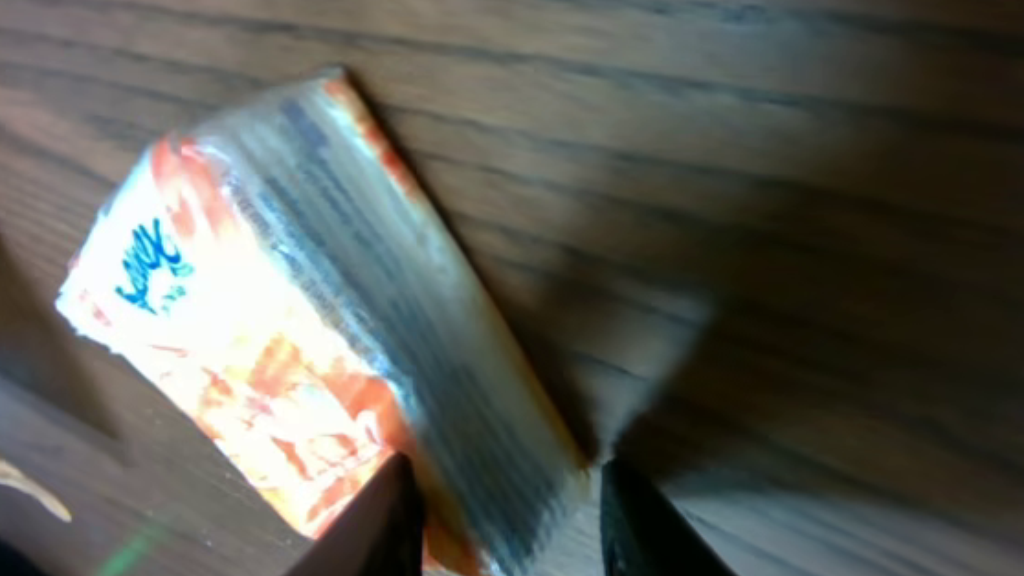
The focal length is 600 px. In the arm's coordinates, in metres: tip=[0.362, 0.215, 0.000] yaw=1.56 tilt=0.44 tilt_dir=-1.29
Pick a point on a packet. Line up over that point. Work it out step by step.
Packet: pixel (274, 281)
Where the gripper would land: (527, 485)
Error right in the picture ~ -0.025 m
Error up in the picture ~ 0.042 m
Picture right, in the arm's axes = (cos(yaw), sin(yaw)) = (cos(1.56), sin(1.56)) = (0.011, 1.000)
Picture up, in the arm's axes = (-sin(yaw), cos(yaw)) = (-1.000, 0.011)
Move = error right * picture right + error up * picture up = -0.025 * (0.011, 1.000) + 0.042 * (-1.000, 0.011) = (-0.042, -0.025) m
Goal = tip + move = (0.362, 0.215) + (-0.042, -0.025) = (0.320, 0.190) m
Distance to move = sqrt((-0.042)**2 + (-0.025)**2) = 0.049 m
Lined up to begin with (within 0.02 m)? 0.049 >= 0.02, so no
